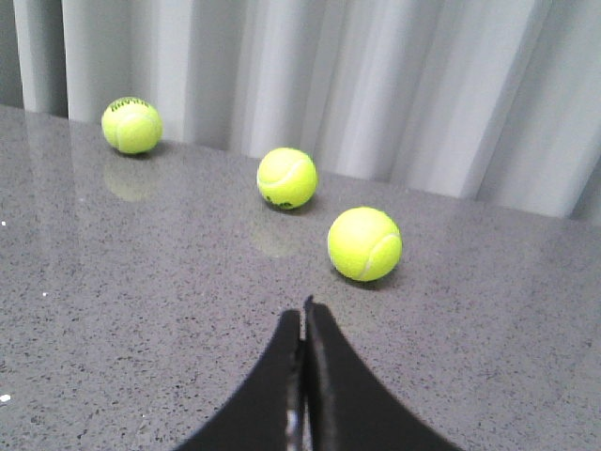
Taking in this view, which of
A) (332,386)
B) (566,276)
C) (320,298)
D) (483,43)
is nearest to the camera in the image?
(332,386)

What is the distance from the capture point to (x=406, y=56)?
58.4cm

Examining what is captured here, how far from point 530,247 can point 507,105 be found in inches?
7.53

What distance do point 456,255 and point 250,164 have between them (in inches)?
11.26

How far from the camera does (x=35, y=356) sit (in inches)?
11.56

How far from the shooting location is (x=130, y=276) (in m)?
0.376

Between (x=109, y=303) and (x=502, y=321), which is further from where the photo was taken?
(x=502, y=321)

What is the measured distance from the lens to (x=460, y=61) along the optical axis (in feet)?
1.960

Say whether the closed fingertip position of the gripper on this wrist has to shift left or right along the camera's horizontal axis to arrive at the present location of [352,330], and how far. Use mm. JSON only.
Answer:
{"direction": "right", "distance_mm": 41}

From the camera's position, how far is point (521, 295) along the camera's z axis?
455 millimetres

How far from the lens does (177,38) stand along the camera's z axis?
0.583 metres

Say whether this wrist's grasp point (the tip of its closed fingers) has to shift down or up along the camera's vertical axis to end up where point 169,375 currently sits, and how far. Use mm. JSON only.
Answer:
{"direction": "down", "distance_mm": 71}

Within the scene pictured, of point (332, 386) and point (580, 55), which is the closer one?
point (332, 386)

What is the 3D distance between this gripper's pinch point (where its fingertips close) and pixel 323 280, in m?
0.304

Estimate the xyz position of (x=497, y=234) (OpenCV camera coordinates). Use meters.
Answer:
(0.243, 0.024, 0.567)

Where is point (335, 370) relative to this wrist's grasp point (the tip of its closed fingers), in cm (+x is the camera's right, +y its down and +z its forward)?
(0.4, -0.4, -3.4)

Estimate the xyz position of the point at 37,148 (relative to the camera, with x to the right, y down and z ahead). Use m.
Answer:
(-0.306, -0.077, 0.548)

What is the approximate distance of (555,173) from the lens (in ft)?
2.096

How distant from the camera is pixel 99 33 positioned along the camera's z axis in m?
0.604

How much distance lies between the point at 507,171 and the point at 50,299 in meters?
0.600

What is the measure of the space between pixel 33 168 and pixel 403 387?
43.8cm

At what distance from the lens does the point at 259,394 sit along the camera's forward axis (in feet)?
0.250

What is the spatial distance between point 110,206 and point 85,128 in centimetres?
21.7

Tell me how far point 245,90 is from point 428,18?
25.2 cm

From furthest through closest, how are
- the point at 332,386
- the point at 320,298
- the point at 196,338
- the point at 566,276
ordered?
the point at 566,276 > the point at 320,298 > the point at 196,338 > the point at 332,386

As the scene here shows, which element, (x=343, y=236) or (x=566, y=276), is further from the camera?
(x=566, y=276)

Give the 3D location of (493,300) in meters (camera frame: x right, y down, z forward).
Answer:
(0.184, 0.080, 0.438)
